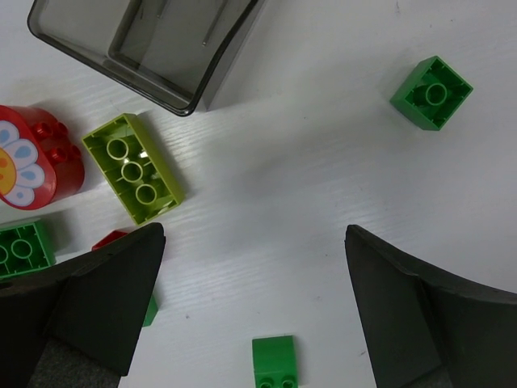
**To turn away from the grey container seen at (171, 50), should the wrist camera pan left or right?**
right

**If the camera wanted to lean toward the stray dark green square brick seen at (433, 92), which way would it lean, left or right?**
right

